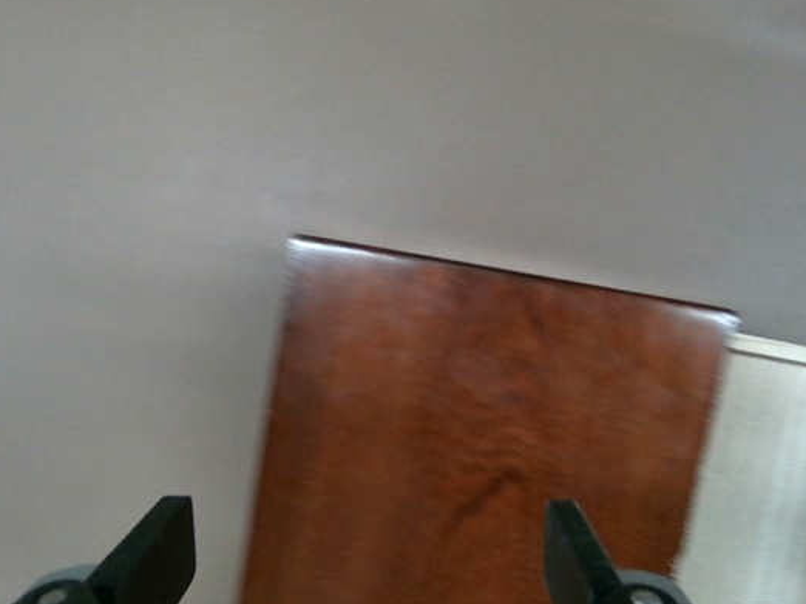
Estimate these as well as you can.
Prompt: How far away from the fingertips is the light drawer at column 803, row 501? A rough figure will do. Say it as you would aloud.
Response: fifteen inches

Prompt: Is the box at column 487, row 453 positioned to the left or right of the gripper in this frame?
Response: right

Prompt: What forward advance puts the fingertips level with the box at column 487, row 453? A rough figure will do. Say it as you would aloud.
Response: seven inches

